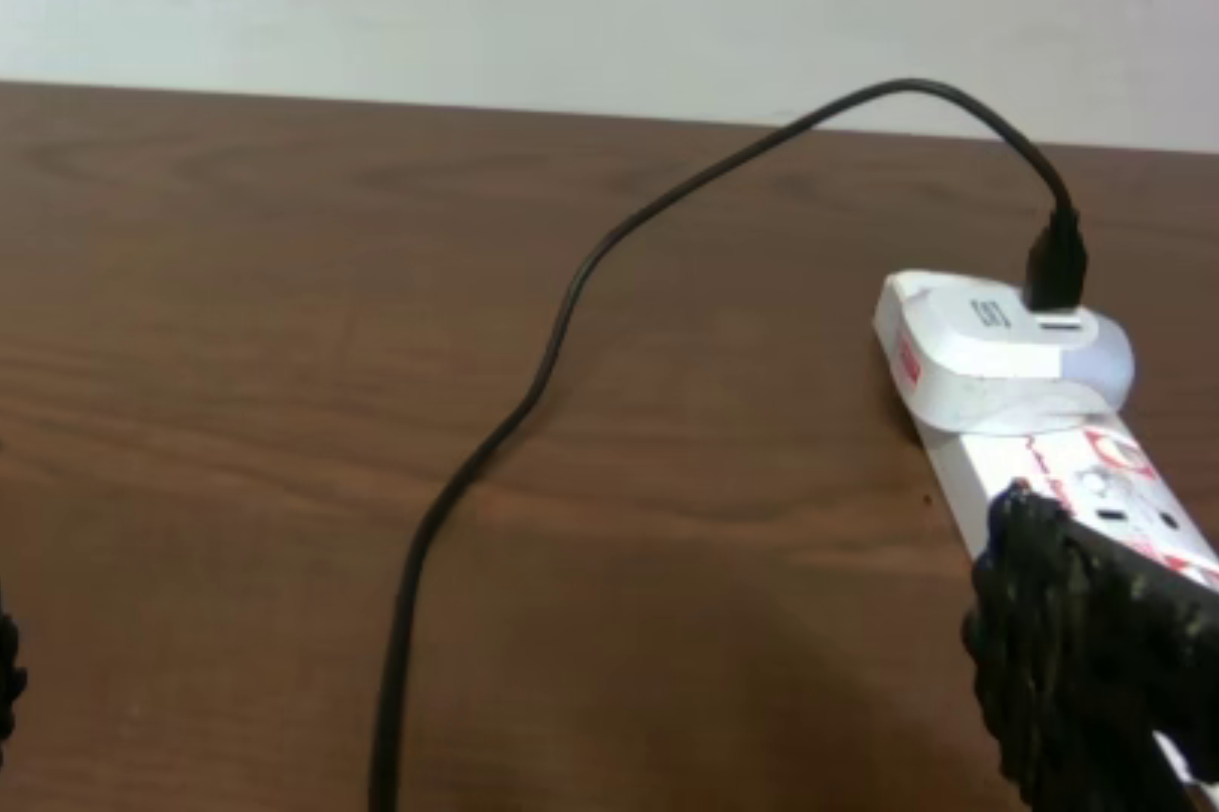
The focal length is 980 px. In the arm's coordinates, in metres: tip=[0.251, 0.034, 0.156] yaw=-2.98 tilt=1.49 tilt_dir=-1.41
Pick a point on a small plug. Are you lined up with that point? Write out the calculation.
Small plug: at (1057, 258)
Going straight down, the gripper lands: below the image
Gap right in the image ≈ 0.199 m
Gap up in the image ≈ 0.225 m
Image right, in the arm's axes = (cos(yaw), sin(yaw)) = (cos(-2.98), sin(-2.98)) = (-0.987, -0.161)
Image up, in the arm's axes = (-sin(yaw), cos(yaw)) = (0.161, -0.987)
Move = gap right × image right + gap up × image up = 0.199 × (-0.987, -0.161) + 0.225 × (0.161, -0.987) = (-0.160, -0.254) m
Goal = tip + move = (0.251, 0.034) + (-0.160, -0.254) = (0.091, -0.220) m
Distance to move = √((-0.160)² + (-0.254)²) = 0.300 m
Lined up (within 0.02 m)? 0.300 ≥ 0.02, so no
